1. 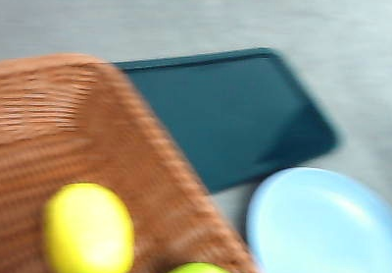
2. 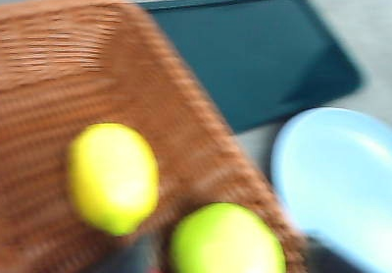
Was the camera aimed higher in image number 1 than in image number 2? yes
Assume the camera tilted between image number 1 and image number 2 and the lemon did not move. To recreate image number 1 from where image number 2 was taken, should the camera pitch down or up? up
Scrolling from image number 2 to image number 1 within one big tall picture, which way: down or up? up
